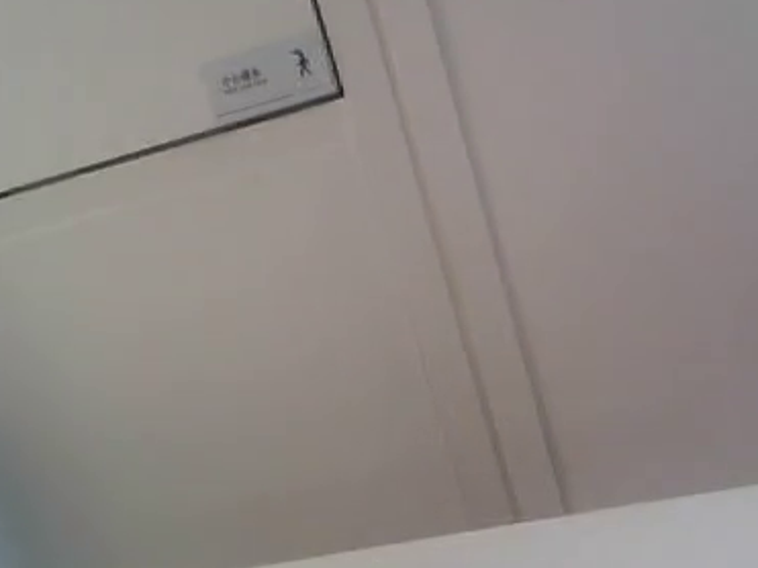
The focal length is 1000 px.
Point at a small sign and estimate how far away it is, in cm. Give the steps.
Position in the image: (276, 76)
Edges: (212, 95), (330, 61)
Apparent size = √((330 - 212)² + (95 - 61)²) = 123 px
True size ≈ 13.8 cm
Depth = focal length · true size / apparent size = 1000 · 13.8 / 123 = 112.2 cm
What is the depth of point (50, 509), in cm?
135.3
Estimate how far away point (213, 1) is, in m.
1.053
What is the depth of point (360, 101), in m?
1.049
